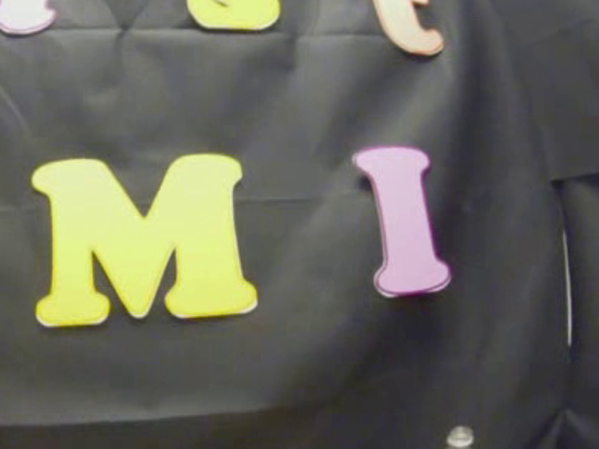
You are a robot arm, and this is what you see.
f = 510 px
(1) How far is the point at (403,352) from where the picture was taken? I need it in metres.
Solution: 0.857 m
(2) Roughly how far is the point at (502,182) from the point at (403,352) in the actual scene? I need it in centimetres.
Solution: 47.3 cm
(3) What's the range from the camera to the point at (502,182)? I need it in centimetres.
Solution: 103.1 cm
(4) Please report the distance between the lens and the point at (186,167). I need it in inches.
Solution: 32.6 in
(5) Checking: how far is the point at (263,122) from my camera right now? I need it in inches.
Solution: 35.8 in
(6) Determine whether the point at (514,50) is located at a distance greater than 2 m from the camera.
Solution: No
